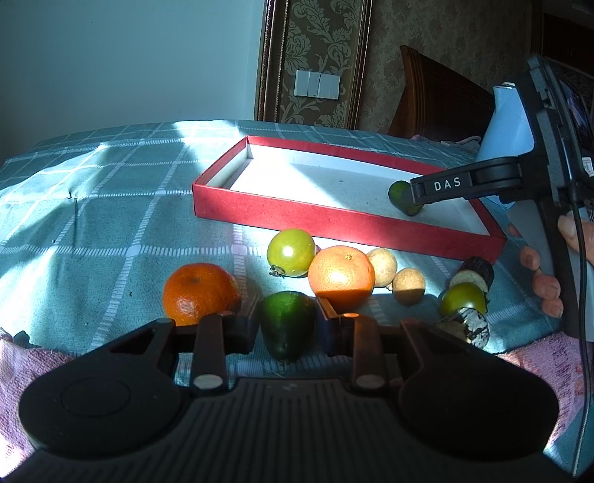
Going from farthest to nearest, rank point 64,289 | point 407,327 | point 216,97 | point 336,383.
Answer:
point 216,97
point 64,289
point 407,327
point 336,383

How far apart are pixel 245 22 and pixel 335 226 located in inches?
31.71

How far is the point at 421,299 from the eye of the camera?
0.194 metres

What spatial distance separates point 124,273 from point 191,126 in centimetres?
46.6

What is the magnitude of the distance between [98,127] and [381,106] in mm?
1095

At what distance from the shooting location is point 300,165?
38.7cm

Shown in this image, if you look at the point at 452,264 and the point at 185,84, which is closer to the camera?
the point at 452,264

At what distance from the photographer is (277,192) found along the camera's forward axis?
0.313 m

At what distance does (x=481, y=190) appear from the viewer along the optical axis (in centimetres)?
15.3

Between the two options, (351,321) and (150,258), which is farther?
(150,258)

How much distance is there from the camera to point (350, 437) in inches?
1.66

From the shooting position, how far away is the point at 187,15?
59.1 centimetres

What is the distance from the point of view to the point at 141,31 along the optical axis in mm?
565

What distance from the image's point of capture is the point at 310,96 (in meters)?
0.855

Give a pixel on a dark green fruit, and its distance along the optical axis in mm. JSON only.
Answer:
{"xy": [287, 324], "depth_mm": 135}

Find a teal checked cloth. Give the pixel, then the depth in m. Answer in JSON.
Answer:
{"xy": [111, 207], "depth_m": 0.254}

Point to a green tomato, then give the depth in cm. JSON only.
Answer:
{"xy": [291, 252], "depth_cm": 18.5}

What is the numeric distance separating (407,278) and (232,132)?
464 millimetres

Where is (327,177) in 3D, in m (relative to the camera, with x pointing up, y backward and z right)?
(0.077, -0.361, 0.051)

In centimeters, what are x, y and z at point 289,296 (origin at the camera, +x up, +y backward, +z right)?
(-3.3, -14.5, 0.0)
